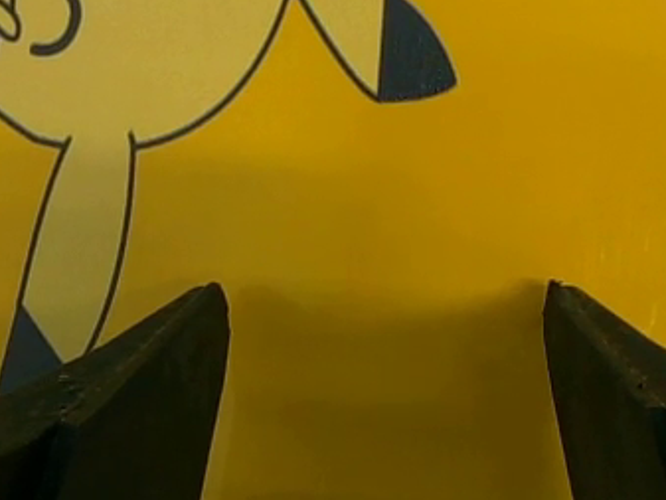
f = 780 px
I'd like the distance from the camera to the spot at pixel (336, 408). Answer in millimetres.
152 mm
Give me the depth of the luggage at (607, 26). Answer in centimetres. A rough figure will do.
15 cm
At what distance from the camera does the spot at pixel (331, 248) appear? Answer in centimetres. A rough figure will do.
16 cm
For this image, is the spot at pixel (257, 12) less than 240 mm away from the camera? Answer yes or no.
Yes
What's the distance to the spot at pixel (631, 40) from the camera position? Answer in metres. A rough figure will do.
0.15 m
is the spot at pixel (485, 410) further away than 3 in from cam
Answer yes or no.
Yes
